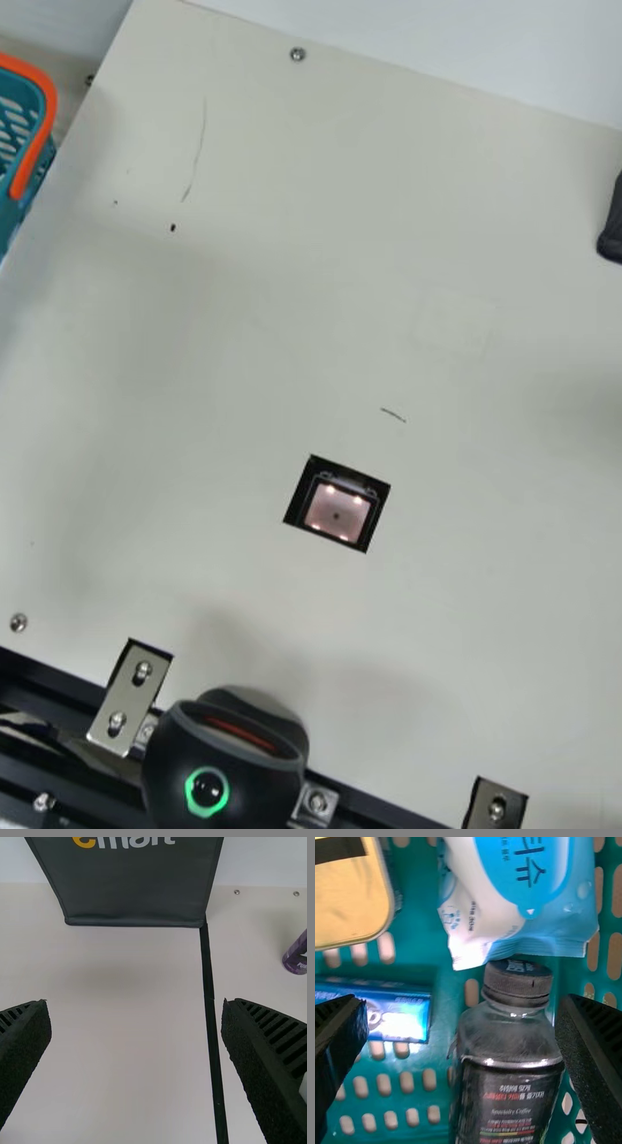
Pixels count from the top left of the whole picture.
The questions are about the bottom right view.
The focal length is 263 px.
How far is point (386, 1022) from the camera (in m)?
0.167
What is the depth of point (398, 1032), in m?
0.170
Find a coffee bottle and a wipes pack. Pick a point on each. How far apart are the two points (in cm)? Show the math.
Coffee bottle: at (508, 1086), depth: about 14.0 cm
Wipes pack: at (547, 926), depth: about 13.7 cm
Gap across the image: about 8.8 cm
Depth gap = 14.0 - 13.7 = 0.3 cm
Straight-line distance = sqrt(gap across the image^2 + depth gap^2) = sqrt(8.8^2 + 0.3^2) = 8.8 cm
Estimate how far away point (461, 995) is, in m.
0.193
